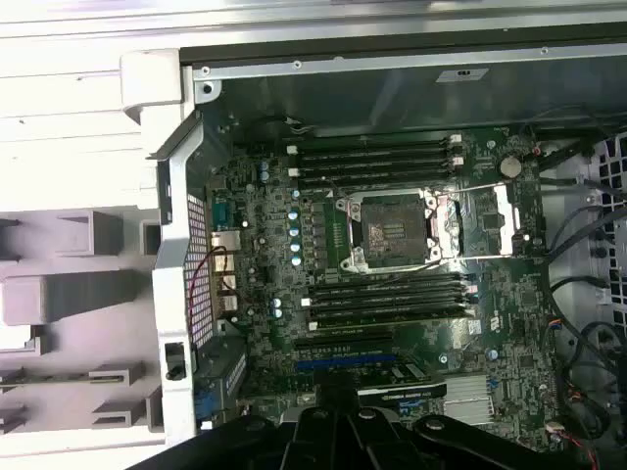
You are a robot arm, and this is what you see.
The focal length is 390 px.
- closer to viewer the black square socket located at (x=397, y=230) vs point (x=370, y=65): point (x=370, y=65)
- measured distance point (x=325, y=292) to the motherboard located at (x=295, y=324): 4.1 cm
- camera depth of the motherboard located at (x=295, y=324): 35.5 cm
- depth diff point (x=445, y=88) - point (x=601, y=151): -9.6 cm
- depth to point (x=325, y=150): 36.0 cm
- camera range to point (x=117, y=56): 38.1 cm
